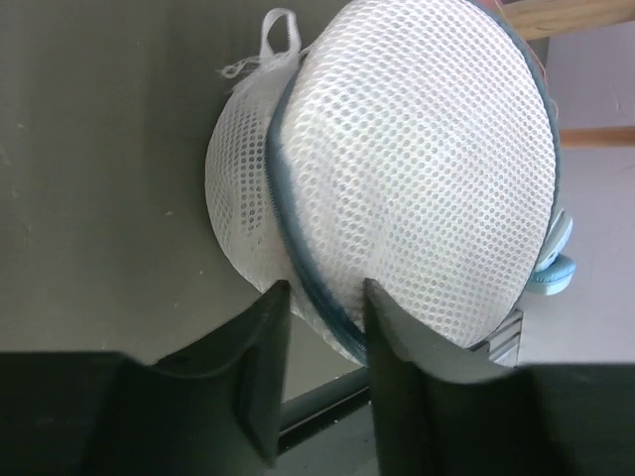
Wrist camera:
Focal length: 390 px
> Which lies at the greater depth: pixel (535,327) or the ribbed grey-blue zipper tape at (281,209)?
Pixel (535,327).
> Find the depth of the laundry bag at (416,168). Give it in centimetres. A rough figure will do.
16 cm.
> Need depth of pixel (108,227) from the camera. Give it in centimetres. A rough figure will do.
18 cm.
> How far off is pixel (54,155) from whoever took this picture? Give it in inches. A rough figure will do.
6 in.
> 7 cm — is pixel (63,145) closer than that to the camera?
No.
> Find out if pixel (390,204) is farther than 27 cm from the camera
No.
